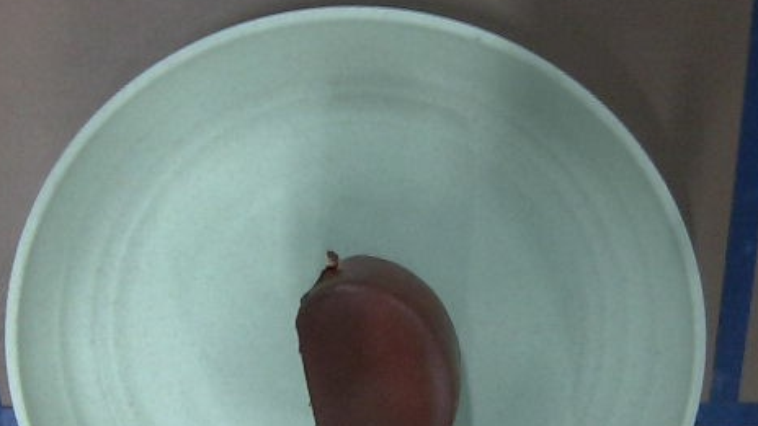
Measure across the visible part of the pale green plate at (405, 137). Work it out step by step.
Actual size ~ 19.5 cm
Edge pixels: (8, 318), (703, 318)
Size in the image = 703 - 8 = 695 px
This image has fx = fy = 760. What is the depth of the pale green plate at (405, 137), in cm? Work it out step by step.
Distance from the camera = focal length * actual size / size in the image = 760 * 19.5 / 695 = 21.3 cm
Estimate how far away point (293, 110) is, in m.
0.22
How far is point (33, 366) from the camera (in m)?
0.22
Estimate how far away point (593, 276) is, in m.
0.23
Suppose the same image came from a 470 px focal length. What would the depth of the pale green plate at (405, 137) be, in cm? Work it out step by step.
Distance from the camera = focal length * actual size / size in the image = 470 * 19.5 / 695 = 13.2 cm
